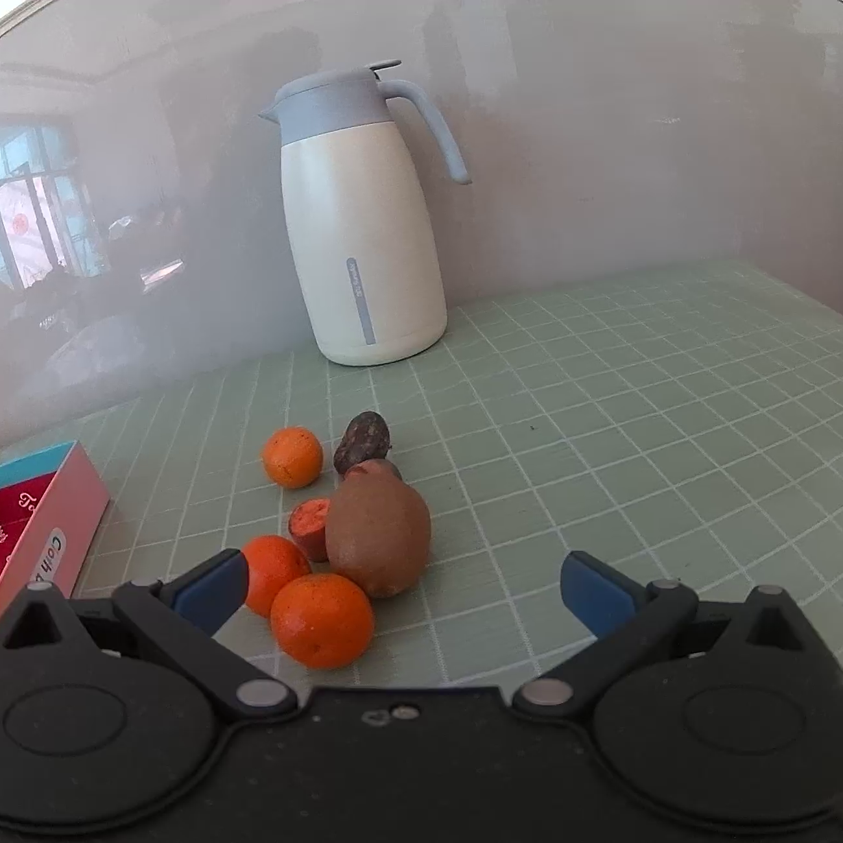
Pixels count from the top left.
Would it be a mistake to say the white thermos jug is farther from the camera than the kiwi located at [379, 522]? no
If a torch held at the camera lights two identical objects, which ends up lit more weakly, the kiwi or the white thermos jug? the white thermos jug
